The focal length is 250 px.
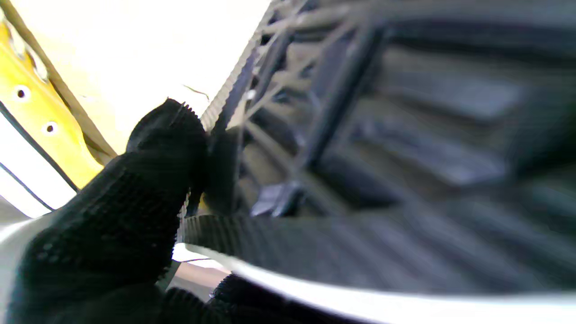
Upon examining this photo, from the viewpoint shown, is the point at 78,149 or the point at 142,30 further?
the point at 78,149

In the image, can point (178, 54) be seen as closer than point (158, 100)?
Yes

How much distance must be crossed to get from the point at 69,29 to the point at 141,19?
48 mm

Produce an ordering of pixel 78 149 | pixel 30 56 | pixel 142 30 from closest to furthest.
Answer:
pixel 142 30 → pixel 30 56 → pixel 78 149

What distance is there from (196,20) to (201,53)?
13mm

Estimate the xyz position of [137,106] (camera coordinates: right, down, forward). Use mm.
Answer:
(-87, -40, 148)

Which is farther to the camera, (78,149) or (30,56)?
(78,149)

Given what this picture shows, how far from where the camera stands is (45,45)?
0.13m

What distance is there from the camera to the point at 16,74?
0.12 meters

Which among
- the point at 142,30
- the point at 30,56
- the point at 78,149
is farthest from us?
the point at 78,149

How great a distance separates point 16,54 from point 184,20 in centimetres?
9.9

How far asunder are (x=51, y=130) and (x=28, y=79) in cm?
3.1

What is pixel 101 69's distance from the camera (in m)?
0.13

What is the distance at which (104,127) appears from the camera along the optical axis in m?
0.18

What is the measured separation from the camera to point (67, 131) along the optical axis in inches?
6.07

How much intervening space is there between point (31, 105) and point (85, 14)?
6.5 cm

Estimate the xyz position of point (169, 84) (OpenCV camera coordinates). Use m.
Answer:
(-0.057, -0.045, 0.125)

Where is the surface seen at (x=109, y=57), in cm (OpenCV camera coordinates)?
(-8.7, -5.8, 12.4)

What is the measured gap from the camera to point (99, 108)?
0.529 ft

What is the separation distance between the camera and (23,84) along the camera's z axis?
124 mm

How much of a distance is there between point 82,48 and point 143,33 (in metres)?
0.05

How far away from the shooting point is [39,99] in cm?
13.4

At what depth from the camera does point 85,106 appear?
16.4cm
